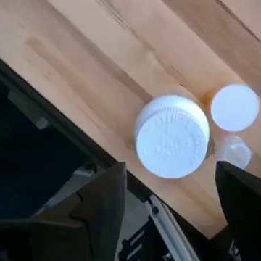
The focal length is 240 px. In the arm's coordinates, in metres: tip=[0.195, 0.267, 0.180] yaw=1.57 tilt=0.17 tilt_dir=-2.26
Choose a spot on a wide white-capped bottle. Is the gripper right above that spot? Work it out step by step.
Wide white-capped bottle: at (171, 146)
Where the gripper would land: (179, 136)
Error right in the image ≈ -0.005 m
Error up in the image ≈ -0.007 m
Image right, in the arm's axes = (cos(yaw), sin(yaw)) = (cos(1.57), sin(1.57)) = (0.001, 1.000)
Image up, in the arm's axes = (-sin(yaw), cos(yaw)) = (-1.000, 0.001)
Move = error right * image right + error up * image up = -0.005 * (0.001, 1.000) + (-0.007) * (-1.000, 0.001) = (0.007, -0.005) m
New position = tip + move = (0.195, 0.267) + (0.007, -0.005) = (0.202, 0.262) m
Distance to move = sqrt(0.007^2 + (-0.005)^2) = 0.009 m
Lined up (within 0.02 m)? 0.009 < 0.02, so yes
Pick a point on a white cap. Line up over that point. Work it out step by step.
White cap: at (234, 108)
Where the gripper would land: (179, 136)
Error right in the image ≈ 0.050 m
Error up in the image ≈ 0.010 m
Image right, in the arm's axes = (cos(yaw), sin(yaw)) = (cos(1.57), sin(1.57)) = (0.001, 1.000)
Image up, in the arm's axes = (-sin(yaw), cos(yaw)) = (-1.000, 0.001)
Move = error right * image right + error up * image up = 0.050 * (0.001, 1.000) + 0.010 * (-1.000, 0.001) = (-0.010, 0.050) m
New position = tip + move = (0.195, 0.267) + (-0.010, 0.050) = (0.185, 0.317) m
Distance to move = sqrt((-0.010)^2 + 0.050^2) = 0.051 m
Lined up before the move (within 0.02 m)? 0.051 >= 0.02, so no
